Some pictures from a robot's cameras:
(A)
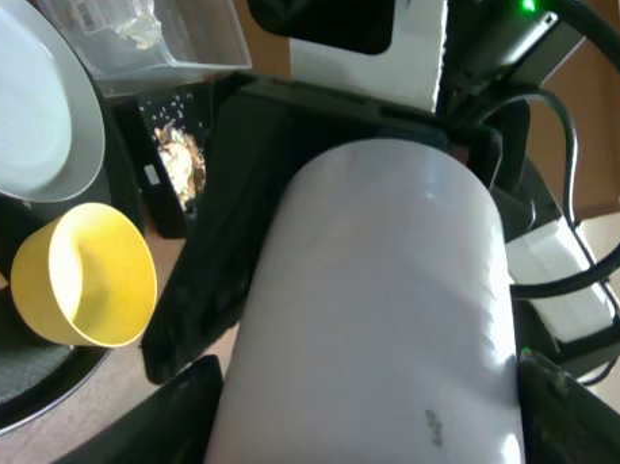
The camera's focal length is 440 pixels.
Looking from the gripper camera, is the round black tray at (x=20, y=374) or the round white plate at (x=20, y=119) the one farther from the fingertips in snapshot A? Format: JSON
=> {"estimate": "round white plate"}
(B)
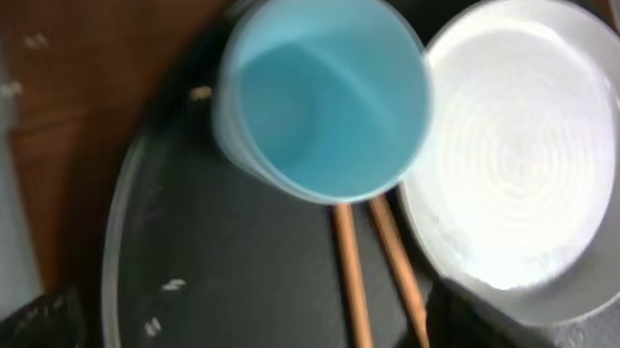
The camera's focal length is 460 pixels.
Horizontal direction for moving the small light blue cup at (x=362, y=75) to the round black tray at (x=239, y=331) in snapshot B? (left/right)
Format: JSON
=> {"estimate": "left"}
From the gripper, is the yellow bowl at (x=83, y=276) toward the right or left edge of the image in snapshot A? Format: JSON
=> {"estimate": "left"}
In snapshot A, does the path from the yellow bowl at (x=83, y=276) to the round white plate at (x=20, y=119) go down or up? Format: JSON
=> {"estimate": "up"}
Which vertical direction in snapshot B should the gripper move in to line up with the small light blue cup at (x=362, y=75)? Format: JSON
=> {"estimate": "up"}
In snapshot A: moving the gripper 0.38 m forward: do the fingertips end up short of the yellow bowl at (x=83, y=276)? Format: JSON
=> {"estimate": false}
